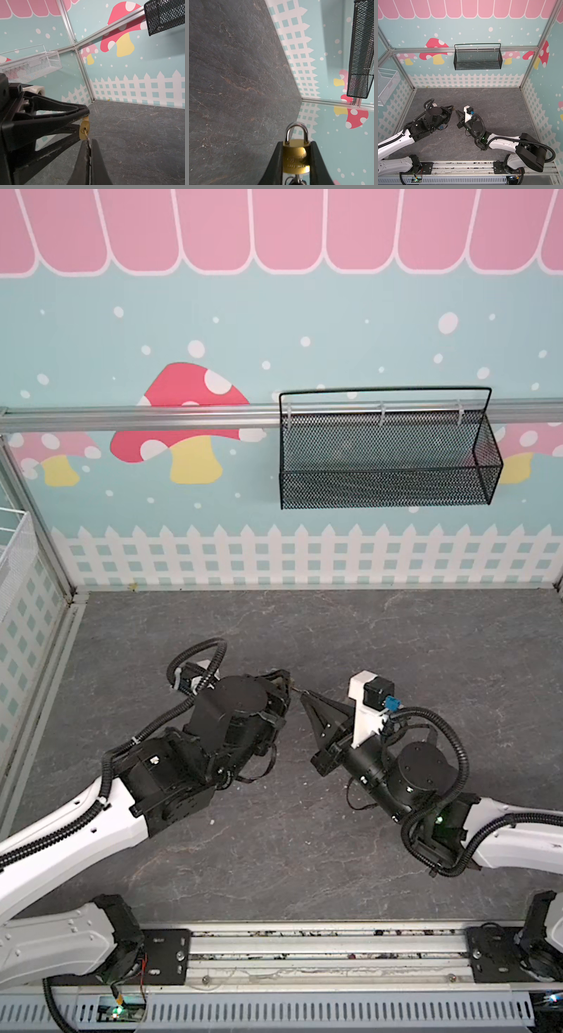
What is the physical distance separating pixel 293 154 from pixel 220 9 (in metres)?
0.374

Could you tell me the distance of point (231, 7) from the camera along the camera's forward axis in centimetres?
31.9

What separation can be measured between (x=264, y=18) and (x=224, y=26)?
0.629 ft

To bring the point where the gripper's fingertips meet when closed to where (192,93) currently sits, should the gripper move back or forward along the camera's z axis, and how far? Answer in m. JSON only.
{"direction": "forward", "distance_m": 0.169}

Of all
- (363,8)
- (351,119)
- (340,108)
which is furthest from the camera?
(340,108)

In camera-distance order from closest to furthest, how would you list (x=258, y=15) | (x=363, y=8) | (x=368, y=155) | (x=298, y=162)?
(x=298, y=162) < (x=363, y=8) < (x=258, y=15) < (x=368, y=155)

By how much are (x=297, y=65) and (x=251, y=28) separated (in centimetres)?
36.8

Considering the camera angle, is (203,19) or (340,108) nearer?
(203,19)

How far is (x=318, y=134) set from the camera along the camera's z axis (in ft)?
2.394

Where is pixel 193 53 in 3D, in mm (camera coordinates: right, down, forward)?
(-195, -82, 259)

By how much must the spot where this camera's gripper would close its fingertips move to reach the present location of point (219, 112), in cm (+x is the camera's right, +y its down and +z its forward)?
(-18.1, 0.3, 22.2)

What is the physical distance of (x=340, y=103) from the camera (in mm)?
771

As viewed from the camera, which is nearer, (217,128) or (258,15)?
(217,128)

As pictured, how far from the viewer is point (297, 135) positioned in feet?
2.587

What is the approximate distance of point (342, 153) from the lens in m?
0.606

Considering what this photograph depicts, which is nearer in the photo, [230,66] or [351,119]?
[230,66]

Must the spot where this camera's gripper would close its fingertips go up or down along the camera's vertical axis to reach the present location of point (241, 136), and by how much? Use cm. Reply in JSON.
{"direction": "down", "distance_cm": 9.6}

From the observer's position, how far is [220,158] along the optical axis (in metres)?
0.330

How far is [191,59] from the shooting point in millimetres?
256

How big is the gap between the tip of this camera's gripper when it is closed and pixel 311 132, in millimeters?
732

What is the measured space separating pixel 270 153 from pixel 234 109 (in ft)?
1.049

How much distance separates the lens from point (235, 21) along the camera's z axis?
0.333m

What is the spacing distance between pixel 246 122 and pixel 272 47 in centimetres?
32.7

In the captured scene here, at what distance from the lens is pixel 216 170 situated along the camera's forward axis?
0.325 metres

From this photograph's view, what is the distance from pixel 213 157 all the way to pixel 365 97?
59.0 centimetres

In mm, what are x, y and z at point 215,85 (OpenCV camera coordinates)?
(-174, -19, 302)

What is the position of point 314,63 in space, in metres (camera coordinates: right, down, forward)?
(0.207, -0.168, 0.613)
